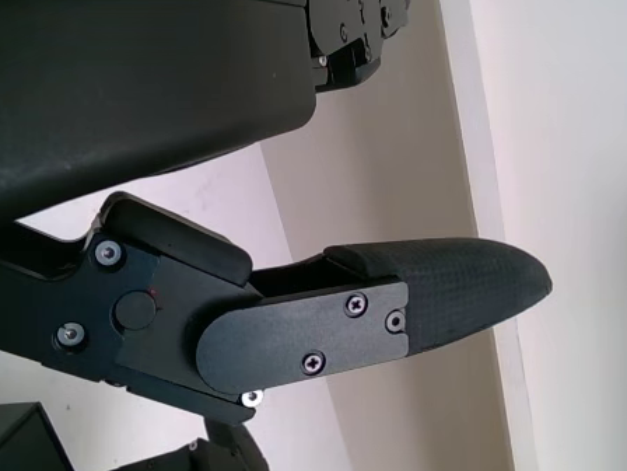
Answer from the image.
As far as I can tell, point x=612, y=111 is 42.2 cm from the camera.
As far as I can tell, point x=620, y=194 is 44.6 cm from the camera.
Of point x=529, y=34 and point x=116, y=432, the camera is farther from point x=529, y=34.
The z-distance from the camera to point x=486, y=17 is 41.0 cm.
In this image, the depth of point x=609, y=454 is roughly 55.1 cm.
